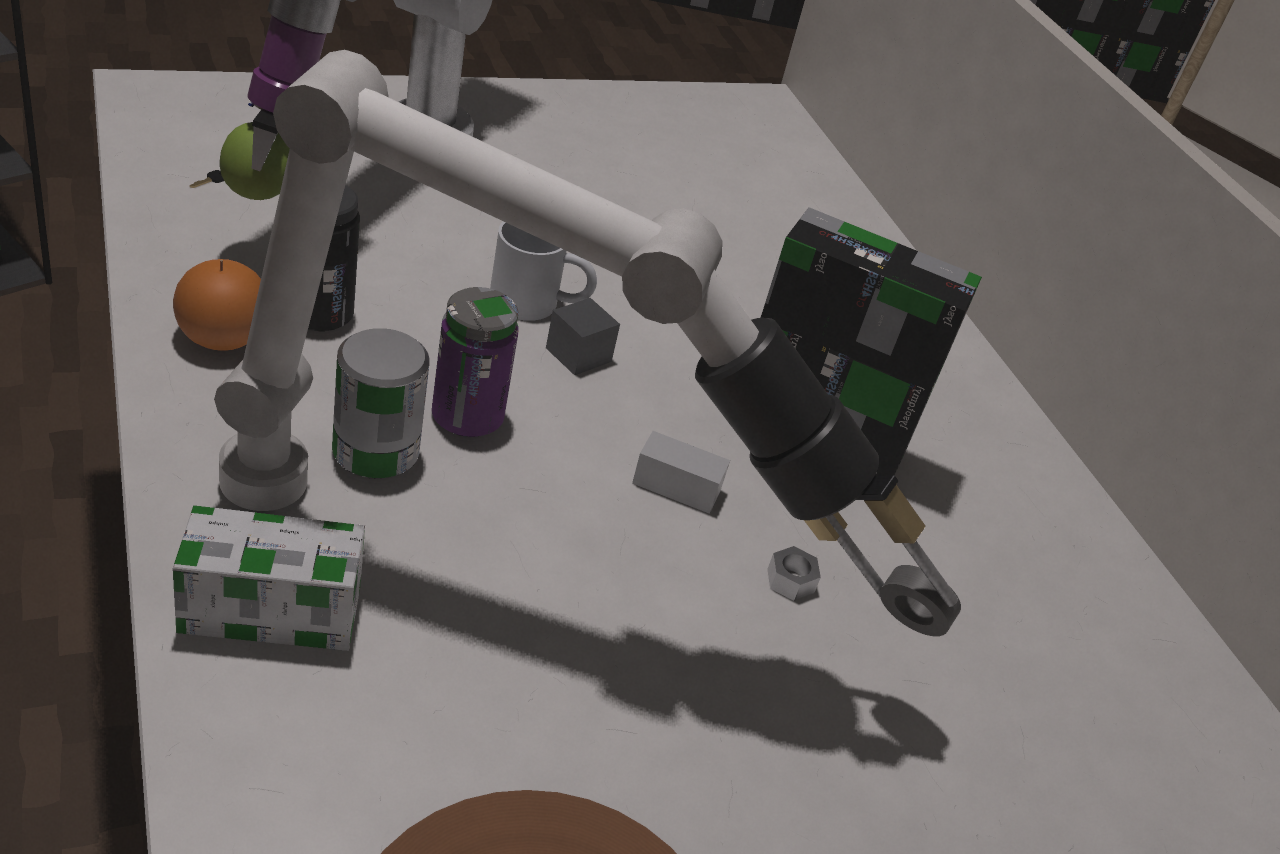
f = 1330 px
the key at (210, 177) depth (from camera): 140.3cm
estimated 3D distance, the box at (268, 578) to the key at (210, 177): 63.2cm
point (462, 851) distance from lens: 86.8cm
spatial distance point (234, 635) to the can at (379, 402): 21.4cm
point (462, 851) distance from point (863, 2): 118.7cm
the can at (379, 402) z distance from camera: 106.1cm
